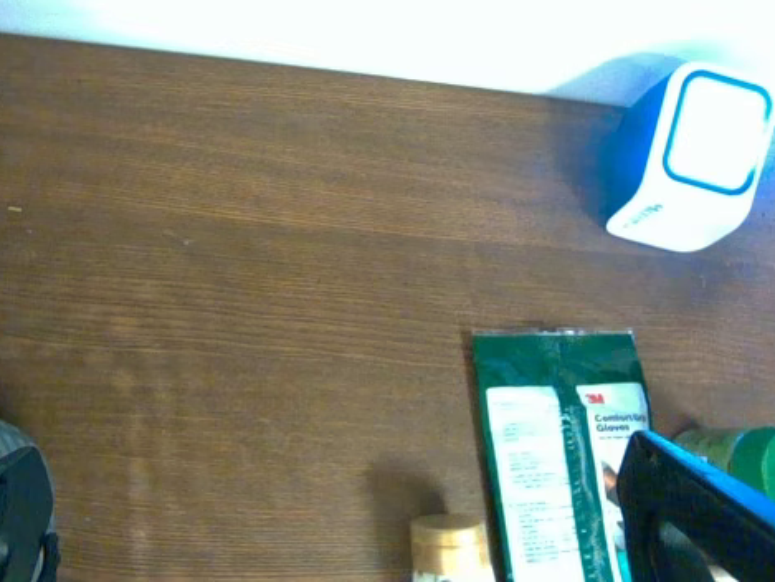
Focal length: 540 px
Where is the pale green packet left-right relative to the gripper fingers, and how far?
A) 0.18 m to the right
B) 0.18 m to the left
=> A)
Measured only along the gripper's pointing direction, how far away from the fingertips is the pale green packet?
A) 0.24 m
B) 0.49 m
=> A)
